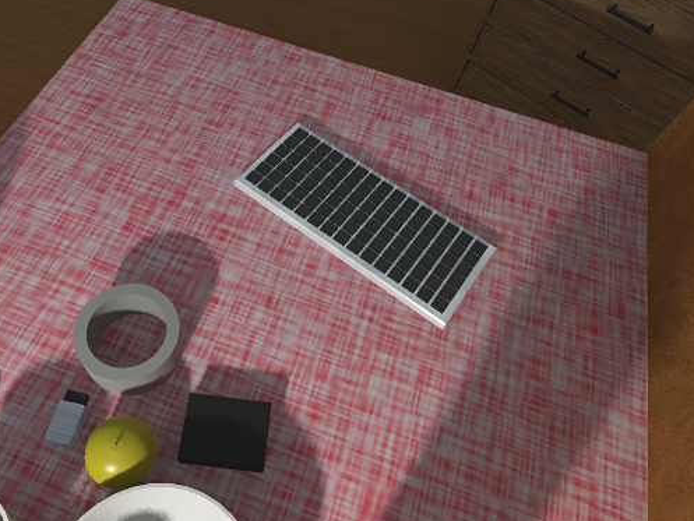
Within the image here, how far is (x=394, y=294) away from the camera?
643mm

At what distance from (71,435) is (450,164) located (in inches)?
21.86

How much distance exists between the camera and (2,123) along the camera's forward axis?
1572mm

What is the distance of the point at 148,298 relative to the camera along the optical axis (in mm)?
542

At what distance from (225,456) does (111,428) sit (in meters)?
0.106

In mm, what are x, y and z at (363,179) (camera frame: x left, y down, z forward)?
(-19, -103, 708)

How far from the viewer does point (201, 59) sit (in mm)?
785

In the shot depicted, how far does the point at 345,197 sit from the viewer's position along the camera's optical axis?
0.689m

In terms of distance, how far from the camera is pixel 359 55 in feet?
6.504

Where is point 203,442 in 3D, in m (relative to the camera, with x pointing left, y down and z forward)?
(0.133, 0.167, 0.510)

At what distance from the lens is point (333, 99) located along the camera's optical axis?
0.788 meters

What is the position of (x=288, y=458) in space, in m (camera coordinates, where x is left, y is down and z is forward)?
(0.058, 0.190, 0.540)

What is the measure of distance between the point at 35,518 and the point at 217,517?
0.545 feet

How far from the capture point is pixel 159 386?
0.549m

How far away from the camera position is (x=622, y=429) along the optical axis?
621mm
